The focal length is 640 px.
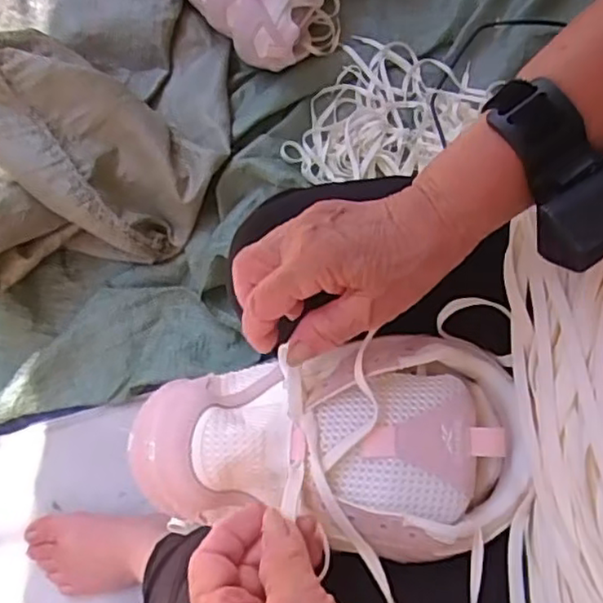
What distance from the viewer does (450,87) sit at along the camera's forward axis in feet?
2.666

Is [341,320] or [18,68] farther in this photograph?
[18,68]

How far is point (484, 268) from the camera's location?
0.373 meters

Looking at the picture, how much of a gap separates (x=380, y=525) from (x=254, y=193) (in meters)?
0.527

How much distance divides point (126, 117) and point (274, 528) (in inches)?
22.28

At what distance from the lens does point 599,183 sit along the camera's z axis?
0.293 meters

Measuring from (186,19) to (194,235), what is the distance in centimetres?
31.6

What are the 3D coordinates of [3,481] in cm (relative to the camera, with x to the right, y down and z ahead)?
(-34.2, 20.5, 81.1)

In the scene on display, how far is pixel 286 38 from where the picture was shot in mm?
791

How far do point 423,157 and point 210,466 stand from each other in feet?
1.706

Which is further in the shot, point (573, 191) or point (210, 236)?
point (210, 236)

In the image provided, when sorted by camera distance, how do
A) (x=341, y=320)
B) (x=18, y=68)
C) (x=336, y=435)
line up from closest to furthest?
(x=341, y=320) → (x=336, y=435) → (x=18, y=68)

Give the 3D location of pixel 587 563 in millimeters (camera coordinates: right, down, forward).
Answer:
(146, 131, 328)

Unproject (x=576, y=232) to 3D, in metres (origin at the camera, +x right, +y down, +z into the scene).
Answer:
(0.129, -0.032, 0.287)

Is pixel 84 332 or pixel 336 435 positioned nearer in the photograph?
pixel 336 435

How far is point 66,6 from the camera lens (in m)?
0.862

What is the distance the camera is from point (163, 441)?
371 mm

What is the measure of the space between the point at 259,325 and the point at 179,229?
0.497 metres

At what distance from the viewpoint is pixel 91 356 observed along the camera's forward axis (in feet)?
2.683

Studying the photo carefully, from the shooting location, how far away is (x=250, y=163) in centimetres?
78.3

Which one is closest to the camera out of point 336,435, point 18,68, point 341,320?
point 341,320

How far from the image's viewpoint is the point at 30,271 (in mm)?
826

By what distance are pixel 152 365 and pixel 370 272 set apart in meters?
0.535
